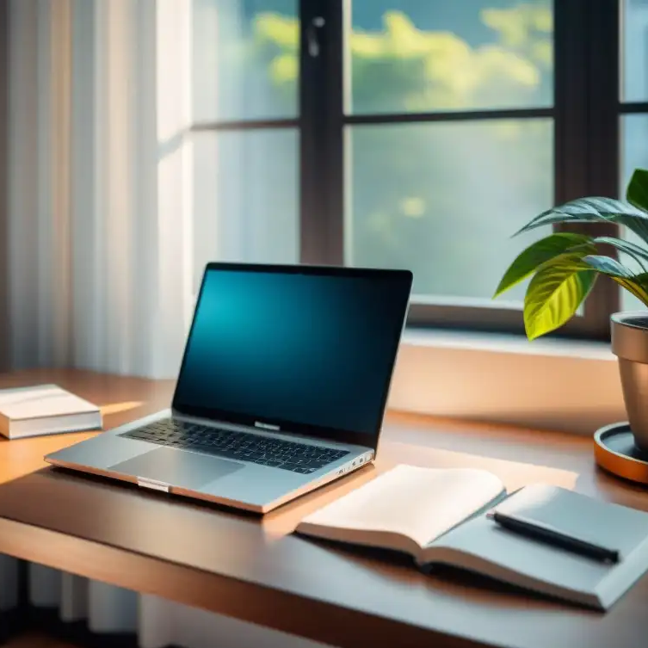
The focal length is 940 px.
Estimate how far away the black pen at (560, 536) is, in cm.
91.5
